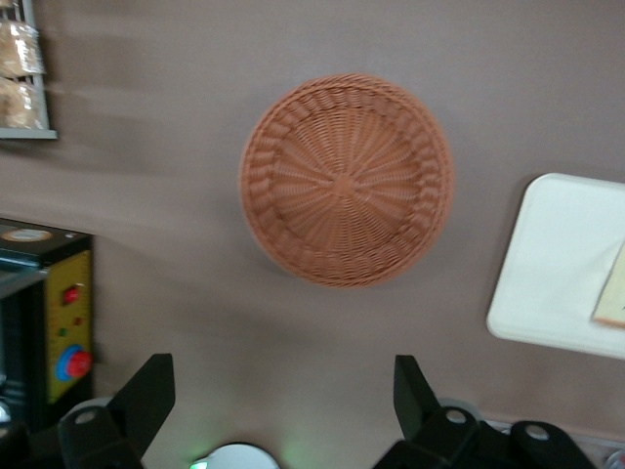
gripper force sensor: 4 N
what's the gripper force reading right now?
The gripper force reads 4 N.
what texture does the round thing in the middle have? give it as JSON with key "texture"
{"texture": "woven"}
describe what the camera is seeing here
A grey surface with a round wicker basket in the middle, a white tray on the right, a black and yellow machine on the left, part of a rack with clear-wrapped packages at top left, and black gripper fingers at the bottom.
How far does the camera sit from the basket at 347,180? Round it.
0.56 metres
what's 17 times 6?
102
Where along the depth axis is the spot at pixel 109,48, counting from the camera? Round it.
0.55 metres
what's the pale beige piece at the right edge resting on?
It's resting on a white board or tray with rounded corners.
If I'm looking through this camera, how far away is the tray at 571,265? Round it.
0.58 metres
What distance is the spot at pixel 342,418 from the camera at? Round it.
0.69 metres
